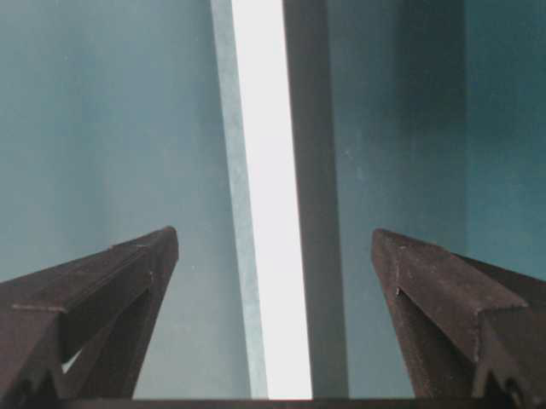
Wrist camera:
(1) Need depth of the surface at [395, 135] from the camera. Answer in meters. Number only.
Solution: 0.213
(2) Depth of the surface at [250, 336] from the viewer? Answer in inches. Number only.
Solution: 9.0
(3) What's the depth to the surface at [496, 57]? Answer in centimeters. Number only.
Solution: 20.5
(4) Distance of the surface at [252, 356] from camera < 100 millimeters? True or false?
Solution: false
